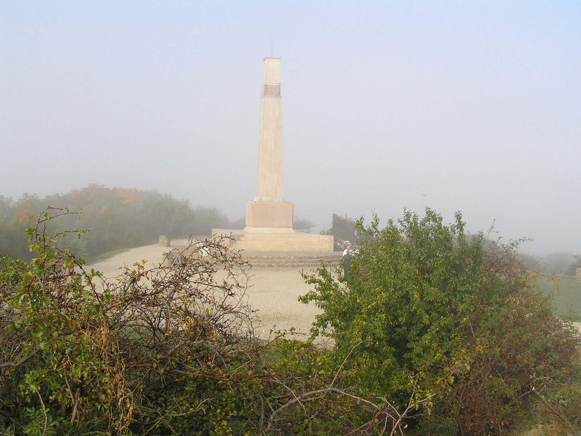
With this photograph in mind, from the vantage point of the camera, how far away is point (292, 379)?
143 inches

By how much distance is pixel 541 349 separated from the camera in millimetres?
5789

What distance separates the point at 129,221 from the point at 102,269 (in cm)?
1248

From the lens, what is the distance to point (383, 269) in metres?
6.61

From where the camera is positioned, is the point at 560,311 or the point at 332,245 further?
the point at 332,245

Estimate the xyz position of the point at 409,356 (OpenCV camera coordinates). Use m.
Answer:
(1.56, 1.82, 6.05)

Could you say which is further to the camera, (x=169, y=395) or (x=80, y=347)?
(x=169, y=395)

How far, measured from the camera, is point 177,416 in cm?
315

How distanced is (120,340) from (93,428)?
21.5 inches

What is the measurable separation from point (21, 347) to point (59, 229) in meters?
19.0

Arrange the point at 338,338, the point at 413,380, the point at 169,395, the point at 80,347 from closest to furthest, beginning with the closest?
the point at 80,347 < the point at 169,395 < the point at 413,380 < the point at 338,338

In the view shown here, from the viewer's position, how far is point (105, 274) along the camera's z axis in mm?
15141

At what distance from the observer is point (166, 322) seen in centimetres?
323

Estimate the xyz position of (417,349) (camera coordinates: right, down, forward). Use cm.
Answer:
(162, 168, 588)

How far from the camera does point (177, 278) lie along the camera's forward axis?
3.28 metres

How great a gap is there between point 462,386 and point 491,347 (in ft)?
2.22

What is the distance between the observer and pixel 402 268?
6496mm

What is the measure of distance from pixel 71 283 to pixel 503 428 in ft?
16.5

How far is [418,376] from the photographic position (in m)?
5.04

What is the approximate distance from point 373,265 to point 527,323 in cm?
214

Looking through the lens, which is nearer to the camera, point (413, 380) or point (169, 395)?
point (169, 395)

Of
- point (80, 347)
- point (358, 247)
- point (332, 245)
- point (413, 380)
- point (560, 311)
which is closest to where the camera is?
point (80, 347)

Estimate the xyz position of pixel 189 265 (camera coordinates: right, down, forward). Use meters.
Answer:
(-0.73, 0.34, 3.31)
